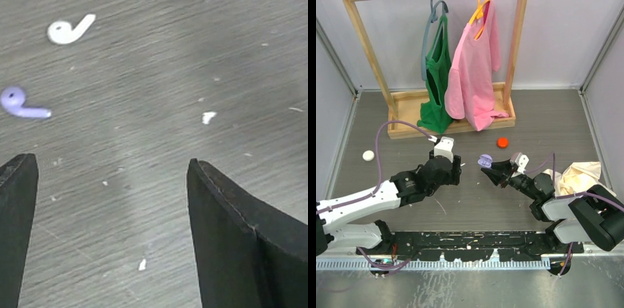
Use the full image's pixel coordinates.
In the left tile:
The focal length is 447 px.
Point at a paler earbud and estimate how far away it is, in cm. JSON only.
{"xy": [70, 30], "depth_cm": 28.8}
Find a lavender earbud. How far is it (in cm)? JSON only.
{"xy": [14, 101], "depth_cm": 27.8}
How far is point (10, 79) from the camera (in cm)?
28.8
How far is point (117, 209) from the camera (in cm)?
28.7
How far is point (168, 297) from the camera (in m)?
0.284
